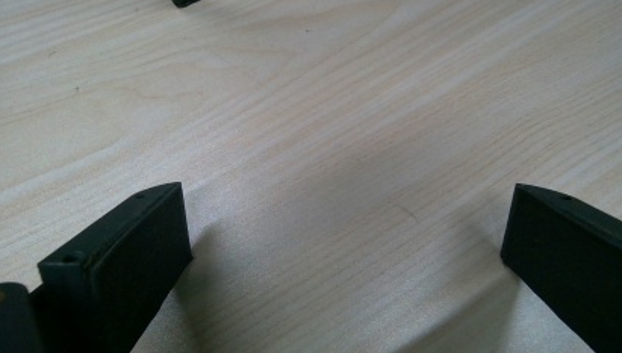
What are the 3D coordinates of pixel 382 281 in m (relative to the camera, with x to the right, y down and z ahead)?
(0.027, 0.039, 0.122)

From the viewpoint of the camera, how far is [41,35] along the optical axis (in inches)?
6.99

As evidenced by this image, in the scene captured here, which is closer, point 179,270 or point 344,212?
point 179,270

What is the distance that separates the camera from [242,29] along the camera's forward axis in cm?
18.0

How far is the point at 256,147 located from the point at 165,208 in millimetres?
67

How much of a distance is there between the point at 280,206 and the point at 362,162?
39 millimetres

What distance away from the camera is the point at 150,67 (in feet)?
0.546

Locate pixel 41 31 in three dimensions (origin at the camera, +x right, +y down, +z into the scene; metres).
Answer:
(-0.146, -0.079, 0.179)

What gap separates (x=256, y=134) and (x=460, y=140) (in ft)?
0.303

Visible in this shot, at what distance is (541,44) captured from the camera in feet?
0.575

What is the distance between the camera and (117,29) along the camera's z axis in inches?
7.18

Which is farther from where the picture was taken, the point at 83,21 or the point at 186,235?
the point at 83,21

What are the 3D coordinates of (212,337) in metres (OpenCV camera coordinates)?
(-0.033, 0.055, 0.111)

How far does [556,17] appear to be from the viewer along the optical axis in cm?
18.6

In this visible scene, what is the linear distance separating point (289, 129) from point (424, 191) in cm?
6.4

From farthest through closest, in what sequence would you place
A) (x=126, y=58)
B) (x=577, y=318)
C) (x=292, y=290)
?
(x=126, y=58) → (x=292, y=290) → (x=577, y=318)

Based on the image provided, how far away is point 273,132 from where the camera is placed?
0.147 meters

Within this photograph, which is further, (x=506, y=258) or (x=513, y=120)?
(x=513, y=120)

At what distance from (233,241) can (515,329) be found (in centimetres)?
10.5

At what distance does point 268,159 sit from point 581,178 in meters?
0.136

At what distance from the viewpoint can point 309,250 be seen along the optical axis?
12.6 centimetres

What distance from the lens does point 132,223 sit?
6.9 centimetres

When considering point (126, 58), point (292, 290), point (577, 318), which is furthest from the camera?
point (126, 58)
